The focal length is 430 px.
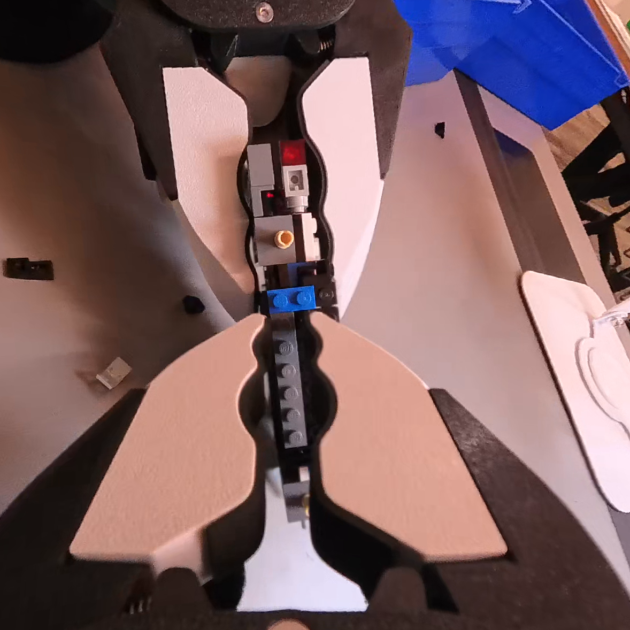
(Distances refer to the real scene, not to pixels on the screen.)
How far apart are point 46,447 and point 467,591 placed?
15.7cm

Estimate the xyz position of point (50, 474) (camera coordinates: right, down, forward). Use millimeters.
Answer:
(-47, 28, 71)

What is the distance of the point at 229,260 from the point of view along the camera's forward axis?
0.15 m

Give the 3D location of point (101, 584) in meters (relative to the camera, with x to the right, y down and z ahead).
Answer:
(-0.030, 0.037, 0.055)

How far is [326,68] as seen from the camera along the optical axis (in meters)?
0.15

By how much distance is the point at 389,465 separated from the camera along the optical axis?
0.08m

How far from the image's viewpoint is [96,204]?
0.693 ft

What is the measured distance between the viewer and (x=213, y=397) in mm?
91

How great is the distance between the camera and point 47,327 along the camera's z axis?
173mm

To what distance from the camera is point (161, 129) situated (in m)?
0.14

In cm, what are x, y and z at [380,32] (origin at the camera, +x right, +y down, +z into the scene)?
(2.1, -9.6, 15.7)

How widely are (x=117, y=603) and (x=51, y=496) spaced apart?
0.02 meters

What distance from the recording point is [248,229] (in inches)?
6.05

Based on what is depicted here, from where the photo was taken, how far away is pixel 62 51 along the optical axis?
234 mm
